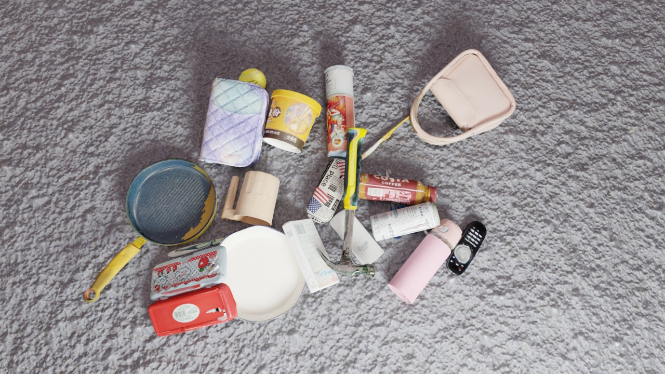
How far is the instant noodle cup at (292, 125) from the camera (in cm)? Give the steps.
Edge pixels: (300, 93), (280, 149)
True size across the line of sight ≈ 13.6 cm
Size in the image = √((300 − 280)² + (149 − 93)²) = 59 px
Focal length ≈ 480 px
Depth = focal length × true size / size in the image = 480 × 13.6 / 59 = 110.6 cm
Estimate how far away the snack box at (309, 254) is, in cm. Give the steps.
Edge pixels: (296, 220), (325, 288)
True size across the line of sight ≈ 15.9 cm
Size in the image = √((325 − 296)² + (288 − 220)²) = 74 px
Depth = focal length × true size / size in the image = 480 × 15.9 / 74 = 103.1 cm
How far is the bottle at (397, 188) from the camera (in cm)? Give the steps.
Edge pixels: (359, 185), (436, 195)
True size across the line of sight ≈ 17.6 cm
Size in the image = √((436 − 359)² + (195 − 185)²) = 78 px
Depth = focal length × true size / size in the image = 480 × 17.6 / 78 = 108.3 cm
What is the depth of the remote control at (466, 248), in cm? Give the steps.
Edge pixels: (481, 223), (452, 272)
True size across the line of sight ≈ 13.1 cm
Size in the image = √((481 − 452)² + (272 − 223)²) = 57 px
Depth = focal length × true size / size in the image = 480 × 13.1 / 57 = 110.3 cm
